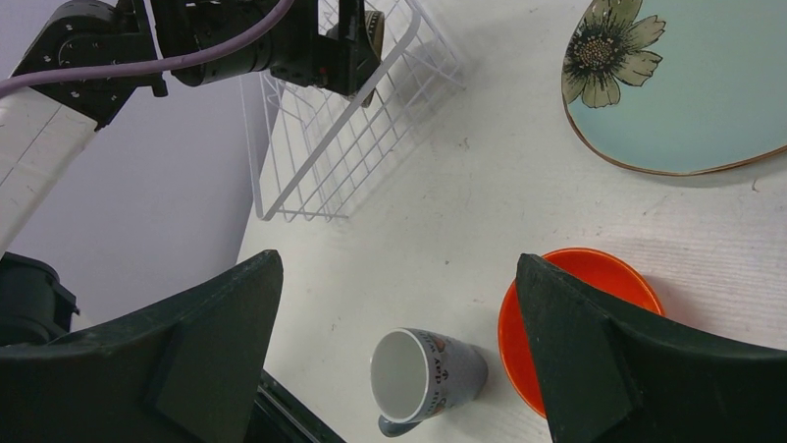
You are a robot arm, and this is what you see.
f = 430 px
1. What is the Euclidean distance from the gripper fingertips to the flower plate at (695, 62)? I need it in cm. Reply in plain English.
Distance from the fingertips to the flower plate at (695, 62): 28.8 centimeters.
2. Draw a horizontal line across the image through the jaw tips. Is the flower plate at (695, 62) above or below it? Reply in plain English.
In the image, the flower plate at (695, 62) is above the jaw tips.
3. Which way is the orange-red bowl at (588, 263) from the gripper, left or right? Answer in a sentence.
The lateral correction needed for the orange-red bowl at (588, 263) is to the right.
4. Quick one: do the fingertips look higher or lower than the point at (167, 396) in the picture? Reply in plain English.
The fingertips are higher in the picture.
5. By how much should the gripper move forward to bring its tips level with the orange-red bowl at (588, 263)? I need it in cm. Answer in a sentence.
In the pointing direction, the distance still to close between the jaws and the orange-red bowl at (588, 263) is 7.0 centimeters.
